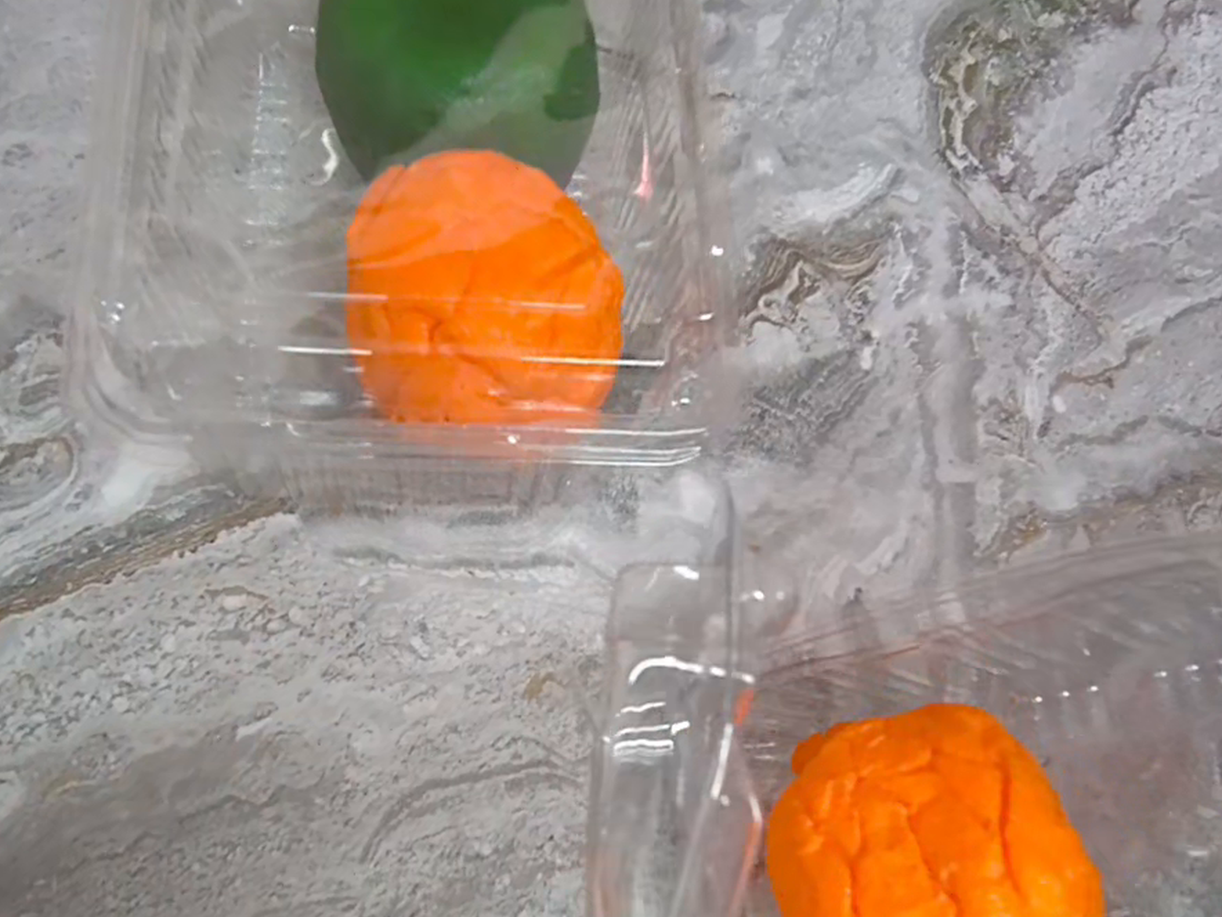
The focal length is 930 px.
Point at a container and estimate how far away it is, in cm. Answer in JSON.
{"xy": [212, 367], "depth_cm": 24.1}
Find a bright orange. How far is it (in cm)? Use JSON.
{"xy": [931, 869], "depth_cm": 17.8}
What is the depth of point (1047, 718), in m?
0.254
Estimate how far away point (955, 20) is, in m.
0.335
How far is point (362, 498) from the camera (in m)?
0.238
